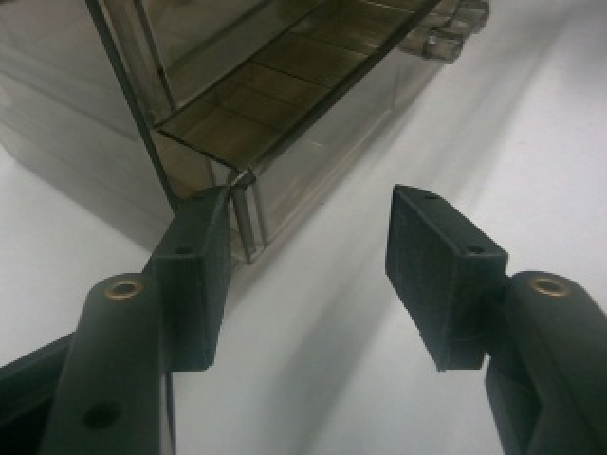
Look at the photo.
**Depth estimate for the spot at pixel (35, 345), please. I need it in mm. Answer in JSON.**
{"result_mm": 136}

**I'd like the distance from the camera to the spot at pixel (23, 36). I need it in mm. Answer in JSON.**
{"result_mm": 99}

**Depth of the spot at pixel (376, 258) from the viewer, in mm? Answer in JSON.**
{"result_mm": 157}

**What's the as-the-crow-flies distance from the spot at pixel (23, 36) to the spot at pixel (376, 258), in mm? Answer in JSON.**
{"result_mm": 128}

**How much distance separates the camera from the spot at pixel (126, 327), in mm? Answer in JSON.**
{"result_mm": 63}

